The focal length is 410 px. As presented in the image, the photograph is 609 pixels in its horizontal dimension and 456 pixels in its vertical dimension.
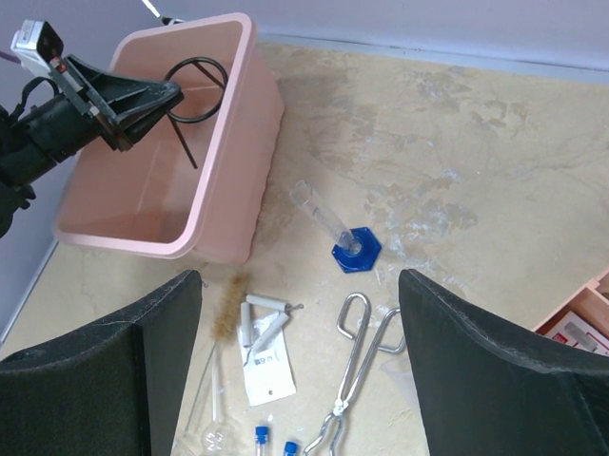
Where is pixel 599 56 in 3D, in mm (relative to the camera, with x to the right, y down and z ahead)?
(309, -180, 431)

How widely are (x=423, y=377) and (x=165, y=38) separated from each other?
539 mm

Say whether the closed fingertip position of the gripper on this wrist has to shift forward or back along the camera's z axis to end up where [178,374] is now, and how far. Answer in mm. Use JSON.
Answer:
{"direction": "back", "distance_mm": 28}

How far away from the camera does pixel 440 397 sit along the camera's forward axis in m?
0.105

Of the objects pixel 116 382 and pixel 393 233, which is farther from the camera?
pixel 393 233

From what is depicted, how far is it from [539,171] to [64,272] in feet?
2.242

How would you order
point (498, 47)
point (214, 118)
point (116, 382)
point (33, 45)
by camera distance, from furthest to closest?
point (214, 118) → point (498, 47) → point (33, 45) → point (116, 382)

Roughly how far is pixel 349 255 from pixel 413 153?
0.143 meters

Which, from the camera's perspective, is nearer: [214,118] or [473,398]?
[473,398]

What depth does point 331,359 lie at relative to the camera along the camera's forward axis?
17.59 inches

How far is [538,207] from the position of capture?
1.365 feet

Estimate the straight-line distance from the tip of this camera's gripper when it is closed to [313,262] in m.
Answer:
0.345

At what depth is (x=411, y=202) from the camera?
1.543ft

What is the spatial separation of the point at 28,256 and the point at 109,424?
77.6 cm

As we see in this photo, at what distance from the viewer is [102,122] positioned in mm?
420

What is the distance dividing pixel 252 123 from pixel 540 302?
0.358 m

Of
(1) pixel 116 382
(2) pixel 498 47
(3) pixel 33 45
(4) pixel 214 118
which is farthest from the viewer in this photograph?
(4) pixel 214 118

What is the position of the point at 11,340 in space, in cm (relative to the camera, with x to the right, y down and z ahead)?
(-47.3, 18.2, 65.6)

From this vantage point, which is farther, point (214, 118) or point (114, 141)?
point (214, 118)

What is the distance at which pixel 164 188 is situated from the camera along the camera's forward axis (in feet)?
2.014

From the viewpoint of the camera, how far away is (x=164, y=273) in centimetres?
57.8

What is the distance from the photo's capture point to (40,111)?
42.1 centimetres

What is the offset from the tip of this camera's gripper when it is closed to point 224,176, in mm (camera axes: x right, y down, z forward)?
(-84, -73, 291)

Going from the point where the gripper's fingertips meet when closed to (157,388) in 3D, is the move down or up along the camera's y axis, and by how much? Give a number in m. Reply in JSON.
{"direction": "down", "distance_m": 0.023}

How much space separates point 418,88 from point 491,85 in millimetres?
84

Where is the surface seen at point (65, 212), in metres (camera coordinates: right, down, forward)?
(-0.280, -0.018, 0.479)

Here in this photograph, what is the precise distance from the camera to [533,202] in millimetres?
420
